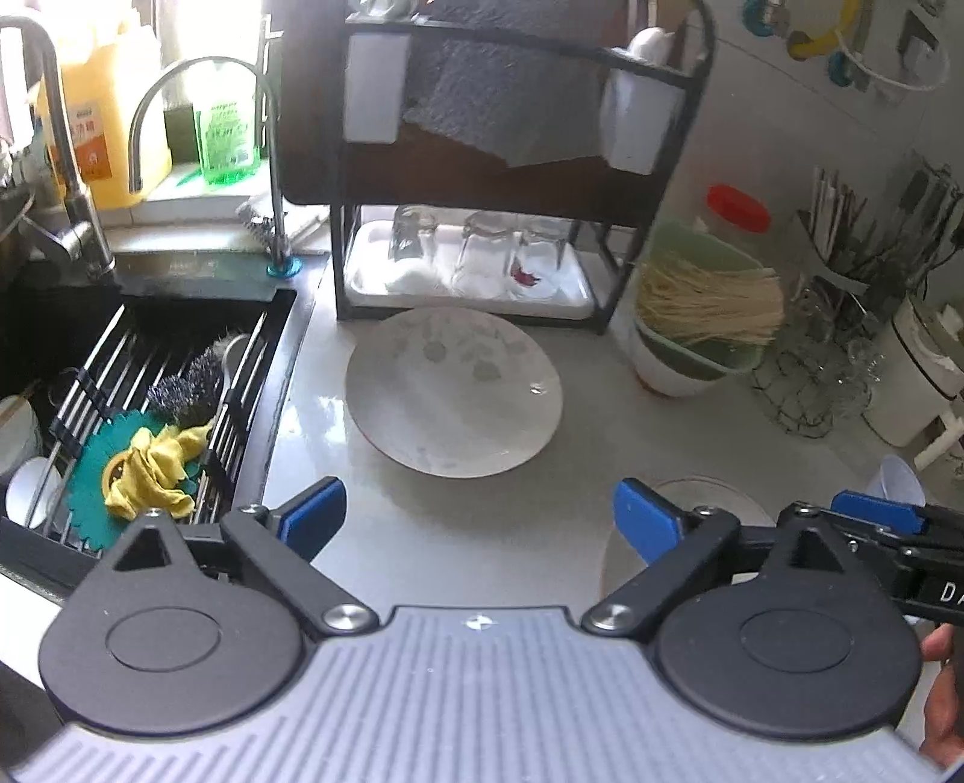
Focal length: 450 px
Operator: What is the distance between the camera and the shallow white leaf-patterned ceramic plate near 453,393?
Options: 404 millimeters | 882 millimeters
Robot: 404 millimeters
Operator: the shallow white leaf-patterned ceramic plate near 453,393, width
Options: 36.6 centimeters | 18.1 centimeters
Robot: 18.1 centimeters
